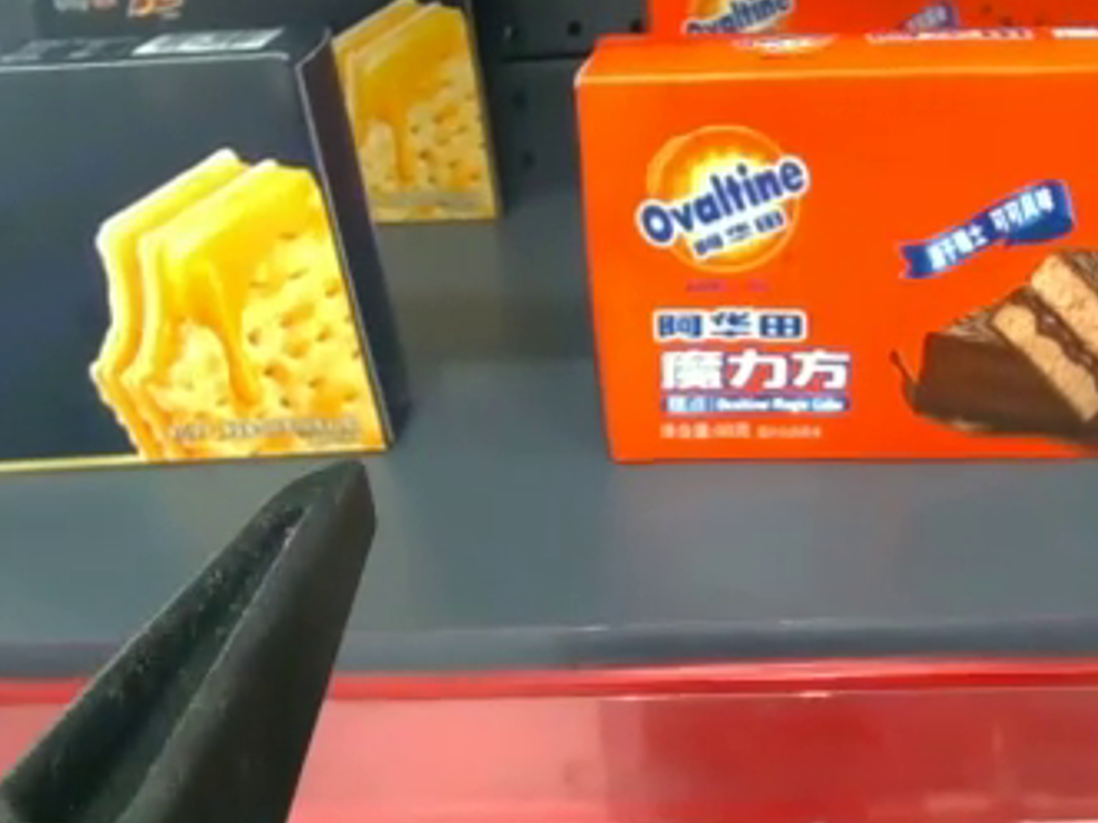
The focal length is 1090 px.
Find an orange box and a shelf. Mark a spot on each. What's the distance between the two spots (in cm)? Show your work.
Orange box: pixel (976, 243), depth ≈ 25.5 cm
Shelf: pixel (638, 592), depth ≈ 24.9 cm
Difference across the image ≈ 11.4 cm
Depth difference = 25.5 - 24.9 = 0.6 cm
Distance = √(difference across the image² + depth difference²) = √(11.4² + 0.6²) = 11.4 cm
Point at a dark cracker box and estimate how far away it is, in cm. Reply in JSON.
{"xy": [11, 260], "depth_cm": 26.0}
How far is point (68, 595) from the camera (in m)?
0.26
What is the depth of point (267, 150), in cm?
24.1
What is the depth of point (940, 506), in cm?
27.5
